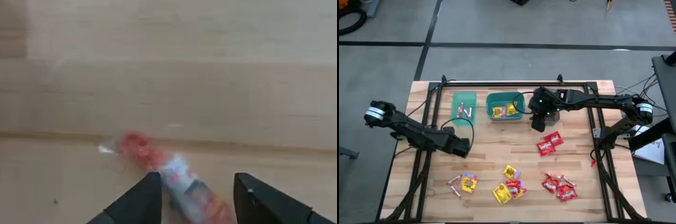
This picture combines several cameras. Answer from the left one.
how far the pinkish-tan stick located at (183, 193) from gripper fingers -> 0.9 centimetres.
